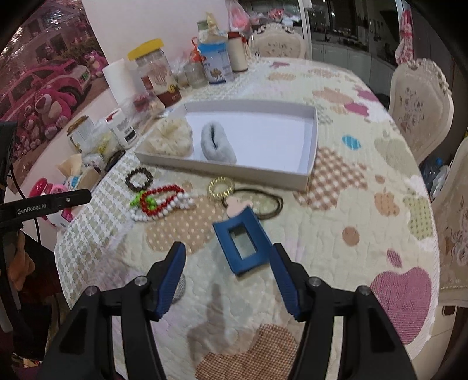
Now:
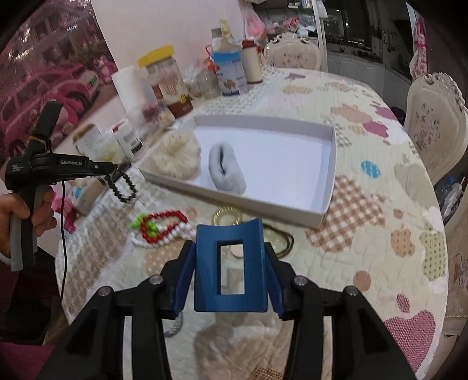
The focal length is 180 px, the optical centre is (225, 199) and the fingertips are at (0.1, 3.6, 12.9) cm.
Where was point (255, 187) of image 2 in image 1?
[245, 159]
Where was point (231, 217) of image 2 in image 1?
[225, 186]
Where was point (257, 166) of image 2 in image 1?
[246, 142]
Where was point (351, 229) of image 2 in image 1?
[336, 192]
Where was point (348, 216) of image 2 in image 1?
[332, 180]
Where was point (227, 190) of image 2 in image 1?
[219, 160]
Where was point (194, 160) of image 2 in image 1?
[187, 140]
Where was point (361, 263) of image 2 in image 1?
[348, 220]
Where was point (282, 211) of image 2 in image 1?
[271, 175]
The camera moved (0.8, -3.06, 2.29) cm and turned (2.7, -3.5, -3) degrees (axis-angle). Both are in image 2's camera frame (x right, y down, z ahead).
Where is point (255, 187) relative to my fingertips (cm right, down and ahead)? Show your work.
Match in image 1: (245, 159)
Lens distortion: small
With the camera's turn undone = (245, 159) rotated by (-2.7, 3.5, 3) degrees = (258, 169)
Shift in y = 169 - 187 = -18 px
Pixels from centre = 169 - 199 = -30 px
Depth = (focal length * move down - pixels from centre * move ahead) / shift = (180 * (-3.06) - (-30) * 2.29) / (-18) = (-550.8 - (-68.7)) / (-18) = -482.1 / (-18) = 26.8 cm
Right of the camera = (x - centre x) * depth / focal length = (255 - 225) * 26.8 / 180 = 4.5 cm
Down from the camera = (y - centre y) * depth / focal length = (187 - 199) * 26.8 / 180 = -1.8 cm
From the fingertips = (right, down, depth) - fingertips = (4.5, -1.8, 26.8) - (0.1, 3.6, 12.9) = (4.4, -5.4, 13.9) cm
Between the fingers? no
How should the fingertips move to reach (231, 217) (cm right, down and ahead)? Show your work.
Match in image 1: (225, 186)
Lens distortion: small
With the camera's turn undone = (225, 186) rotated by (-2.7, 3.5, 3) degrees = (236, 195)
Shift in y = 195 - 217 = -22 px
Pixels from centre = 195 - 199 = -4 px
Depth = (focal length * move down - pixels from centre * move ahead) / shift = (180 * (-3.06) - (-4) * 2.29) / (-22) = (-550.8 - (-9.16)) / (-22) = -541.64 / (-22) = 24.6 cm
Right of the camera = (x - centre x) * depth / focal length = (231 - 225) * 24.6 / 180 = 0.8 cm
Down from the camera = (y - centre y) * depth / focal length = (217 - 199) * 24.6 / 180 = 2.5 cm
From the fingertips = (right, down, depth) - fingertips = (0.8, 2.5, 24.6) - (0.1, 3.6, 12.9) = (0.7, -1.1, 11.7) cm
Between the fingers? no
